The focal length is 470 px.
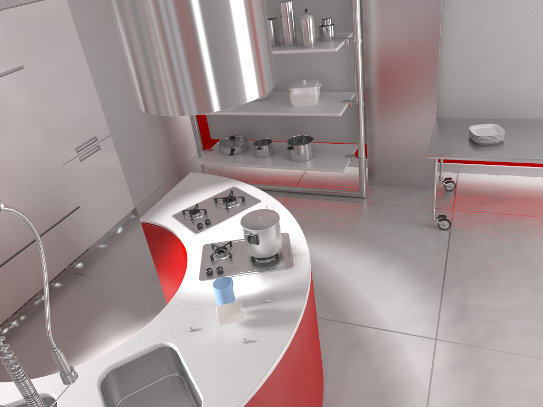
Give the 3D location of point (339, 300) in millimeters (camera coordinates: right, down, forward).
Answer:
(470, 671, 3242)

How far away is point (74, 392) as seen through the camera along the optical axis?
5.73ft

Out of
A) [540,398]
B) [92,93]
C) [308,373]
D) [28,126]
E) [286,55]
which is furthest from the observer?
[286,55]

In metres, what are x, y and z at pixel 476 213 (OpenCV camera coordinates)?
(1.71, 0.09, 3.91)

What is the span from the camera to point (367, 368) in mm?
2731

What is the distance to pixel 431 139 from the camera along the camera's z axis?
368 cm

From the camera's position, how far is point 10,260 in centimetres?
339

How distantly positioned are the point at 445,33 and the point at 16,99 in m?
3.24

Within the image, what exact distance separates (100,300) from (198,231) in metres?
1.48

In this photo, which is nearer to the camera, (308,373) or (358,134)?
(308,373)

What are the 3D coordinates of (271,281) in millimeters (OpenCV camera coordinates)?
(-1, 357, 2147)

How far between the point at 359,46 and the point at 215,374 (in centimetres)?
282

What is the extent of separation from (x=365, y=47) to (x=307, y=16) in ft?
2.13

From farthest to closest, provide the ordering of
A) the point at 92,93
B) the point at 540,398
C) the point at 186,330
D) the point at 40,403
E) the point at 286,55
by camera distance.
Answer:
the point at 286,55, the point at 92,93, the point at 540,398, the point at 186,330, the point at 40,403

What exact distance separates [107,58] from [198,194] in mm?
1914

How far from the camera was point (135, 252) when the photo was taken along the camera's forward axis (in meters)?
4.09

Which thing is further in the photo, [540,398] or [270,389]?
[540,398]

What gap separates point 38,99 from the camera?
3.49 m

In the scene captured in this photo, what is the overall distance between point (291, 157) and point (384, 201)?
0.93 meters

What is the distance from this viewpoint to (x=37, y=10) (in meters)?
3.42

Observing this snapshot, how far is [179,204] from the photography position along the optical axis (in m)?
2.89

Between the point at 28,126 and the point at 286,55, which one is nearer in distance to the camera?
the point at 28,126

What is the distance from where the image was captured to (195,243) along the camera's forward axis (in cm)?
250
